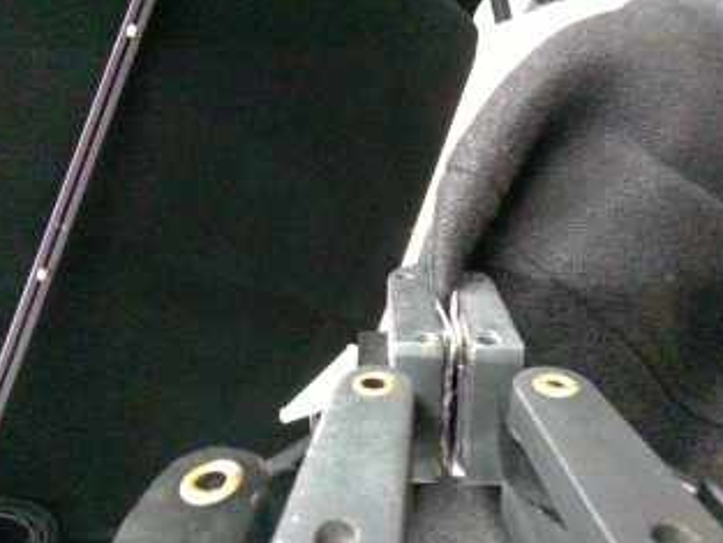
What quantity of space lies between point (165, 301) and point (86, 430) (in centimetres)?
34.2

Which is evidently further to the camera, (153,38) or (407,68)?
(407,68)

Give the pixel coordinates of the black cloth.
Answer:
[689, 204]

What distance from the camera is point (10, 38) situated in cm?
92.6

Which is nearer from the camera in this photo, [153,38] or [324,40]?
[153,38]

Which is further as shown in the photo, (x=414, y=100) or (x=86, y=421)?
(x=414, y=100)

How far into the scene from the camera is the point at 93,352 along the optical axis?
3.693 feet

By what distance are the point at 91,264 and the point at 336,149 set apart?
0.60m

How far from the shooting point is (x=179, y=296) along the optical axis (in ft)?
3.85

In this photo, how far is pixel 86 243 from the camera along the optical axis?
1.06m

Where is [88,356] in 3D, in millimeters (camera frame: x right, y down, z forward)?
(-590, 186, 1124)

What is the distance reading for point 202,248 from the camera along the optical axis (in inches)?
45.94

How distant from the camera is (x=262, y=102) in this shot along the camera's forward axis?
1150 mm

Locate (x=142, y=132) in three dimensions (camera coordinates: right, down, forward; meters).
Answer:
(-0.449, -0.285, 1.059)

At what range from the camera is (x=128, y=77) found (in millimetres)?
1024

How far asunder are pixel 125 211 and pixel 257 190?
0.921 feet

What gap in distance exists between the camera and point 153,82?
1045mm

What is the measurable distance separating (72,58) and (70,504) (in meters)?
0.97
